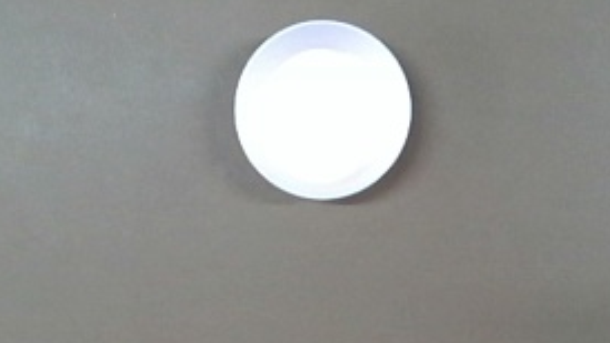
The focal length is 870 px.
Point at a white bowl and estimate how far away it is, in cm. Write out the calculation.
Location: (323, 90)
Opposite edges: (322, 21), (322, 199)
Apparent span = 199 − 21 = 178 px
True span ≈ 12.3 cm
Depth = focal length × true span ÷ apparent span = 870 × 12.3 ÷ 178 = 60.1 cm
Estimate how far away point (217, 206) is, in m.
0.641
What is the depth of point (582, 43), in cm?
61.7
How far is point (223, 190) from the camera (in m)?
0.639
